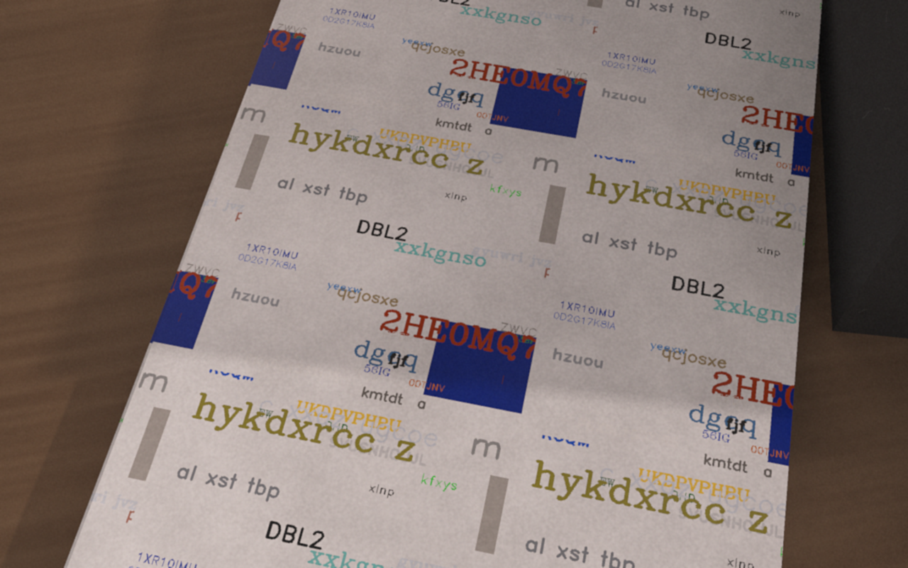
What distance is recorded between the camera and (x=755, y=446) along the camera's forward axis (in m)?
0.23

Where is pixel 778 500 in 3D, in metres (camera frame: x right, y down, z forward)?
(0.065, 0.043, 0.220)

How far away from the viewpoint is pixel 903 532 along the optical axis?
0.23 m

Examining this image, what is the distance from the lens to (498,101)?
0.27m

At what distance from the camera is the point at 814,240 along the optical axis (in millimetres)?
264

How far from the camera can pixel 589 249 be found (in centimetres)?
24.8

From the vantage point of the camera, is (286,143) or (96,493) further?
(286,143)

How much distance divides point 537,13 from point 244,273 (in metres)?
0.10

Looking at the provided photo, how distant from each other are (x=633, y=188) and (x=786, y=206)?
35 millimetres

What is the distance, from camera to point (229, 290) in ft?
0.80

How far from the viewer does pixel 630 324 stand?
0.24 m

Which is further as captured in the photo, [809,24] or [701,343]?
[809,24]

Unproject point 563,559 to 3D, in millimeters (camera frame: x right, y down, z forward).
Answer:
(21, 54, 214)

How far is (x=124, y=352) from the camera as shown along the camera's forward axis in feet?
0.82

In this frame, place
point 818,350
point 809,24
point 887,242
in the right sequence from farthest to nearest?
point 809,24
point 818,350
point 887,242

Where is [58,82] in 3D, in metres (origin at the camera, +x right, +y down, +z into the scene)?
(-0.104, -0.053, 0.288)

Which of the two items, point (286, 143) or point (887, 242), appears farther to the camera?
point (286, 143)

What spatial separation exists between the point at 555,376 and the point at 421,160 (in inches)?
2.48

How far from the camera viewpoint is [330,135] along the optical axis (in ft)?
0.86

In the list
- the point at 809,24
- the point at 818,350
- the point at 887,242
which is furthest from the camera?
the point at 809,24

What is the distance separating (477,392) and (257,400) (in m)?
0.05

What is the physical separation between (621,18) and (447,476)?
0.13 meters

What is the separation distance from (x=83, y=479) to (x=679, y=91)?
6.49 inches
